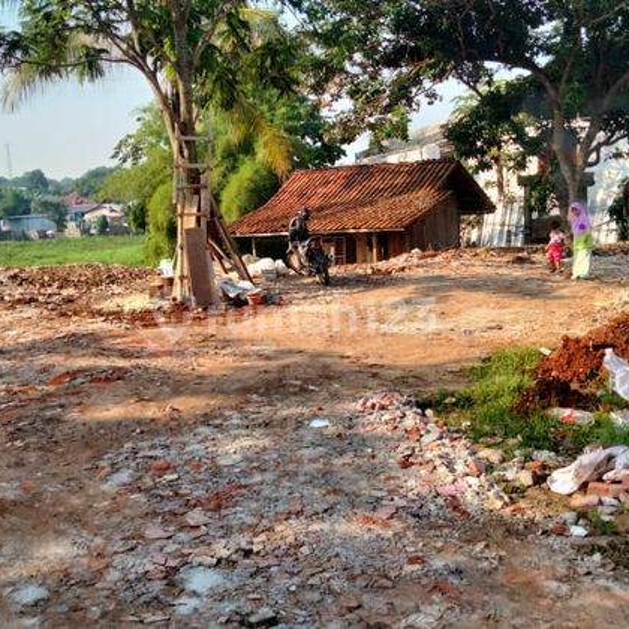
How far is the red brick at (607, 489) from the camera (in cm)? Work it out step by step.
Opposite edges: (586, 486), (624, 490)
Real size ≈ 20.7 cm
Size in pixels = √((624 - 586)² + (490 - 486)²) = 38 px
Focal length ≈ 790 px
Distance from the camera = focal length · real size / size in pixels = 790 · 20.7 / 38 = 430.3 cm
